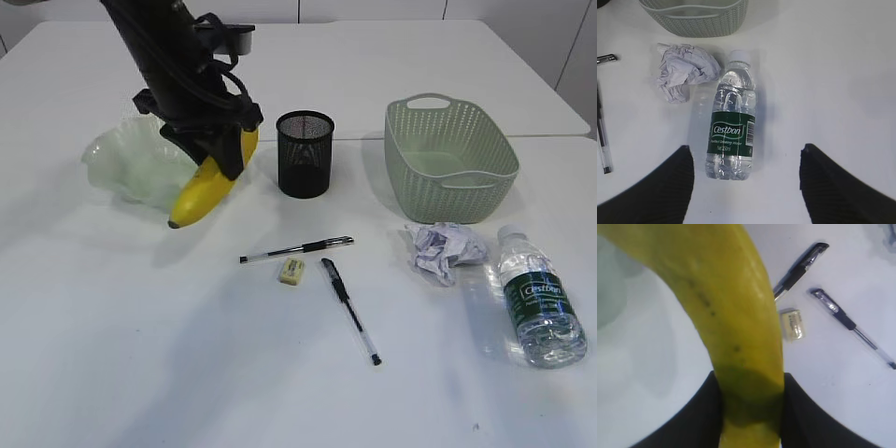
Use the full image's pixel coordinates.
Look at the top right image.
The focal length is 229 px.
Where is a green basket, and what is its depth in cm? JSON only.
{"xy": [695, 19], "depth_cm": 30.5}
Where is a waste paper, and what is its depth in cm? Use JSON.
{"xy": [686, 70], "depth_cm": 31.7}
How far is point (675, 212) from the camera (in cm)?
9.4
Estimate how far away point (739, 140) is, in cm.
28.3
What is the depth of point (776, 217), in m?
0.31
